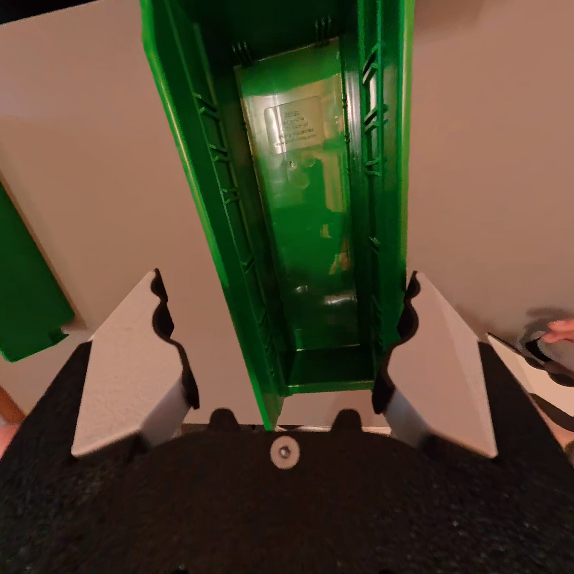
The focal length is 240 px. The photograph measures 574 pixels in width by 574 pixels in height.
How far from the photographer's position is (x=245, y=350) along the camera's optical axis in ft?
0.543

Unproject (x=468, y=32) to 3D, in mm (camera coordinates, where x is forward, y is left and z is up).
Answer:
(203, -153, 215)

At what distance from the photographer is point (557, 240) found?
0.869 feet

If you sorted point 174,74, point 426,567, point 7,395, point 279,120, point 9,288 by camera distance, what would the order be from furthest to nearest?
point 7,395 → point 9,288 → point 279,120 → point 174,74 → point 426,567

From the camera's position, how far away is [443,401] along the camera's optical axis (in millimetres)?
64

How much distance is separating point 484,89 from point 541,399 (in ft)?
0.929

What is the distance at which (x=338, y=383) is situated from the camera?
22.8 cm

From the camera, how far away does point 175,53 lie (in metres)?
0.112

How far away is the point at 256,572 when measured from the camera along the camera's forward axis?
0.120ft

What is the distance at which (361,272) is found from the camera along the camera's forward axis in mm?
200

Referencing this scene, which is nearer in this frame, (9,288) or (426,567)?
(426,567)

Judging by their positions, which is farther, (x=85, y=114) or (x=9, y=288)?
(x=9, y=288)

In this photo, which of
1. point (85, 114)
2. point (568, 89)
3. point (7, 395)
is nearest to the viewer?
point (568, 89)

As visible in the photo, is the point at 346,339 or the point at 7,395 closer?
the point at 346,339

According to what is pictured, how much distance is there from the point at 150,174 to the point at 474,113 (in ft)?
1.114

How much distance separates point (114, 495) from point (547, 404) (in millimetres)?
321

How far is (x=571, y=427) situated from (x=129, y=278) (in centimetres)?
51.8

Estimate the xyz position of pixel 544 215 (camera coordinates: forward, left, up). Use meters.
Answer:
(0.256, -0.274, 0.076)

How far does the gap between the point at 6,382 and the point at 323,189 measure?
696 mm

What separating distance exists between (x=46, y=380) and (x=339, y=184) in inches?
24.36

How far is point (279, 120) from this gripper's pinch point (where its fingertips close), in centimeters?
11.2

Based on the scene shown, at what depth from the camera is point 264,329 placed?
0.626 ft

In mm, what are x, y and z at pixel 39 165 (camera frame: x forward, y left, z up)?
(287, 295, 145)

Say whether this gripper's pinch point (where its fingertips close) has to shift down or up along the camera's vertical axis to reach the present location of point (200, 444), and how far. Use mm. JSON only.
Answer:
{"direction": "down", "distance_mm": 48}

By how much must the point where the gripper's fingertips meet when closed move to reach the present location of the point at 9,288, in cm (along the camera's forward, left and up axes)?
(14.3, 34.1, -1.6)

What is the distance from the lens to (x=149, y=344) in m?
0.079

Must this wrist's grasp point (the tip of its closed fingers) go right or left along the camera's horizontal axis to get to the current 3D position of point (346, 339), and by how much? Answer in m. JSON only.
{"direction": "right", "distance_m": 0.062}
